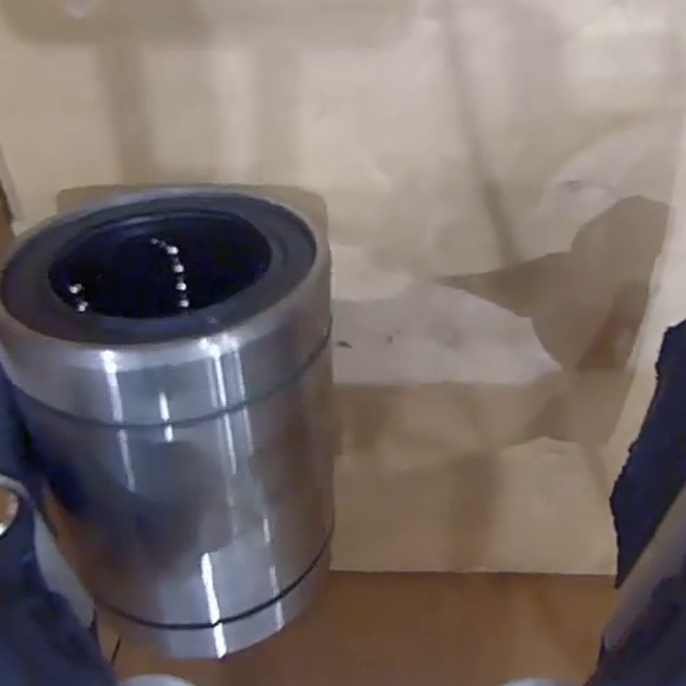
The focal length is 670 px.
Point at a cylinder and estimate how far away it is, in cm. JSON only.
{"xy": [167, 449], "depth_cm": 9.0}
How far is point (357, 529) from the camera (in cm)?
17.8
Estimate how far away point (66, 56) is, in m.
0.111
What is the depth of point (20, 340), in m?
0.083
